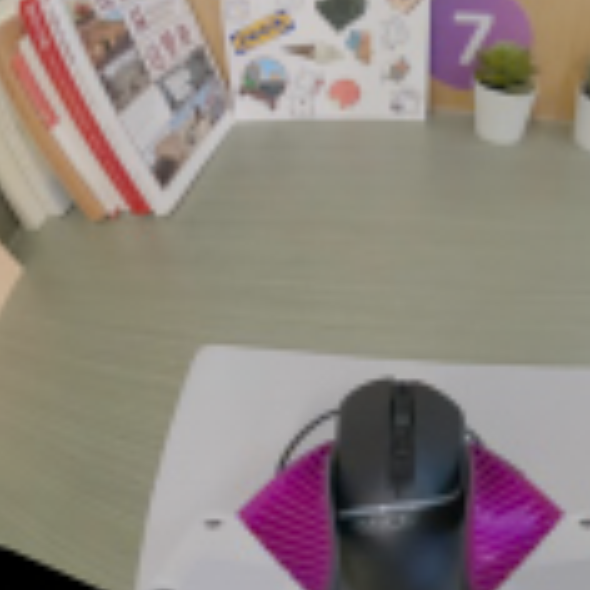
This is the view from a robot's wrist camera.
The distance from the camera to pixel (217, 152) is 43.0 cm.
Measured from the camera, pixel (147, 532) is 21.3 cm away.
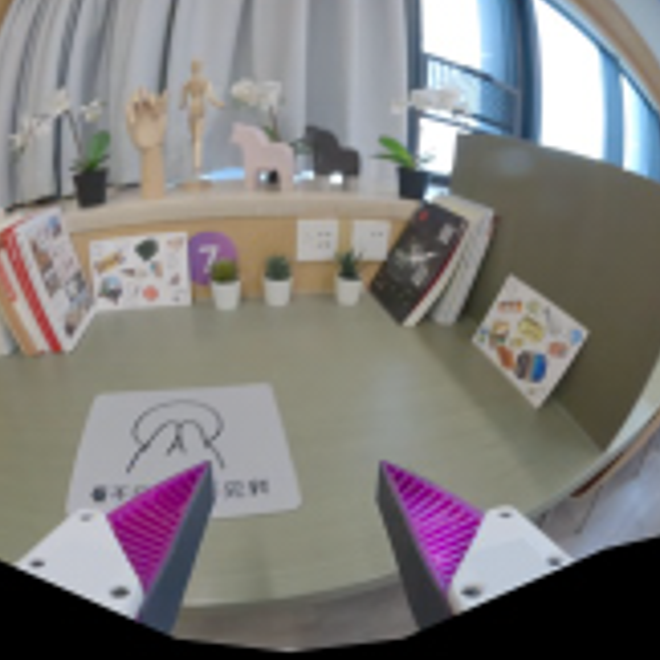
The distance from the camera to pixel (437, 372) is 55.8 cm.
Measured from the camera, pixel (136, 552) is 7.6 cm away.
